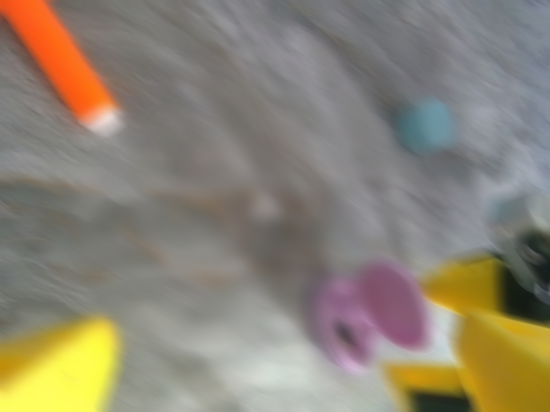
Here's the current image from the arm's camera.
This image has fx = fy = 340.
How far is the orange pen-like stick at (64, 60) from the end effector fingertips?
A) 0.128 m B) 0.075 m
A
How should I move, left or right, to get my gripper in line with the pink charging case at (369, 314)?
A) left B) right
B
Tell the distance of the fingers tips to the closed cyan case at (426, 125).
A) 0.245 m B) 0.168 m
A
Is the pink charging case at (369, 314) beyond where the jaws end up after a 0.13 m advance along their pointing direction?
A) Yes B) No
B
